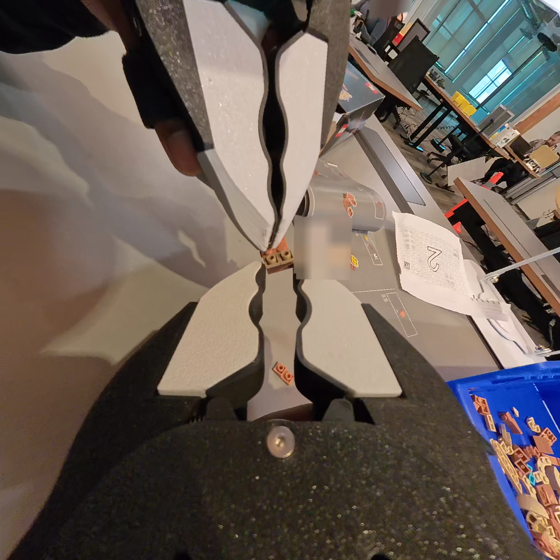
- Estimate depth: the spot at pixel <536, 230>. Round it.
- 230 centimeters from the camera.
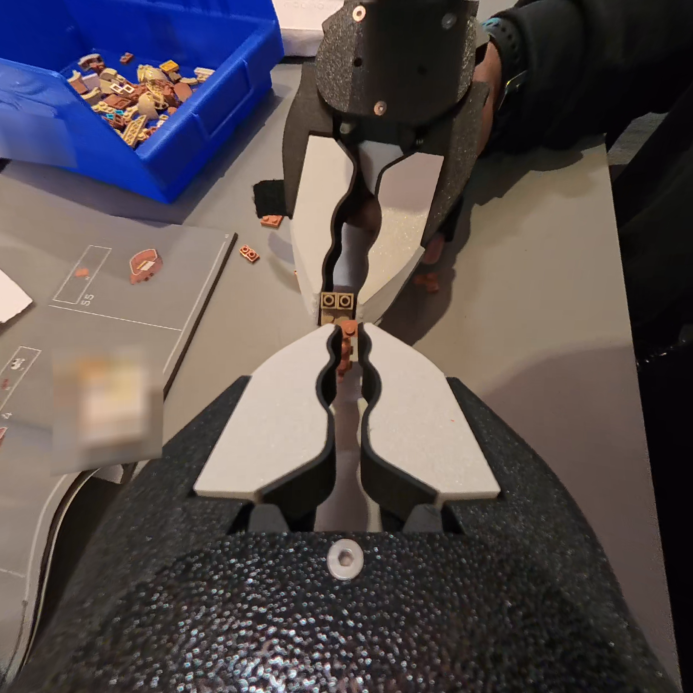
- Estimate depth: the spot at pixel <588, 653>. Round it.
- 4 centimeters from the camera.
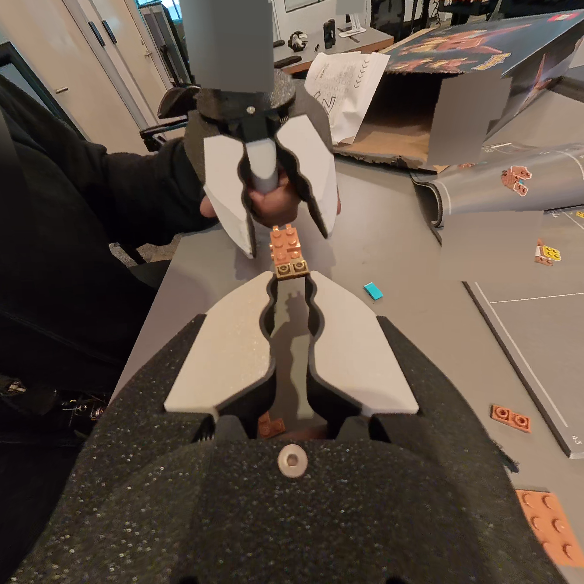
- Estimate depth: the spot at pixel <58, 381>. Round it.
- 18 centimeters from the camera.
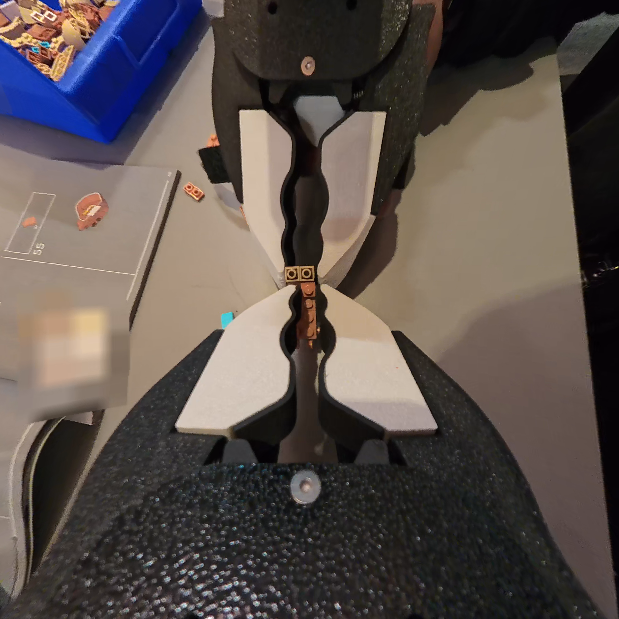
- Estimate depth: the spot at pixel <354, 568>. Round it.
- 4 centimeters from the camera.
